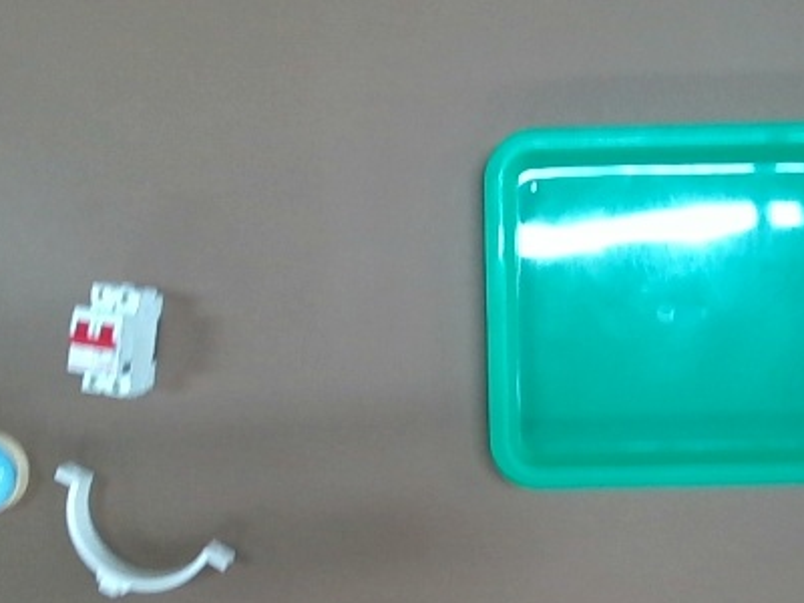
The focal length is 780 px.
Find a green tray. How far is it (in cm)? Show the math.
Position in the image: (714, 296)
Opposite edges: (713, 124), (721, 484)
Size in the image = √((721 − 713)² + (484 − 124)²) = 360 px
Actual size ≈ 26.3 cm
Depth = focal length × actual size / size in the image = 780 × 26.3 / 360 = 57.0 cm
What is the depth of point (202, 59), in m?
0.582
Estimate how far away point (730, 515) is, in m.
0.618
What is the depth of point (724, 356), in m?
0.601
